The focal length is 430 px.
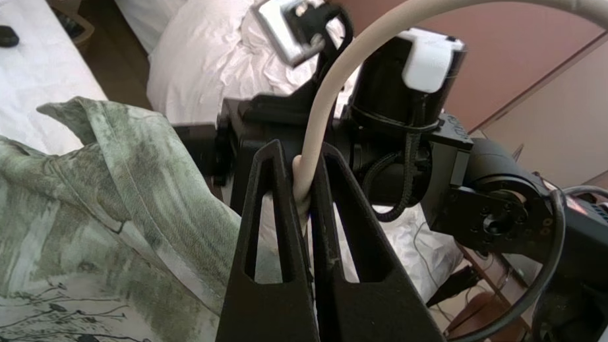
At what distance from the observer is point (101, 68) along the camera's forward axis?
6.110 ft

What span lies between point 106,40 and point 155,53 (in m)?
0.549

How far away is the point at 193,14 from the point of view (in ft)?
4.594

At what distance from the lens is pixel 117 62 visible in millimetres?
1834

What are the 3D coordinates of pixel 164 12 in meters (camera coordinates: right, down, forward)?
(-0.523, -0.590, 1.551)

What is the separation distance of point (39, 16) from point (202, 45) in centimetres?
47.4

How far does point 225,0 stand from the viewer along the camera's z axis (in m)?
1.447

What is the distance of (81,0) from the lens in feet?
5.979

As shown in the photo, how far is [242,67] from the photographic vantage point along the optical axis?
137.3cm

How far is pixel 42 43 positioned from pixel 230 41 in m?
0.573

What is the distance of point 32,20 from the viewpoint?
1.038 meters

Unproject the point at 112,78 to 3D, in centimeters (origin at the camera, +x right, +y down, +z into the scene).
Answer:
(-87.1, -42.1, 186.0)

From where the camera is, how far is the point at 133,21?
165.6 cm

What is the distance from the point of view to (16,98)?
0.874 meters

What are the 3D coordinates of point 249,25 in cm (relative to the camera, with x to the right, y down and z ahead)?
(-18.8, -49.0, 143.4)
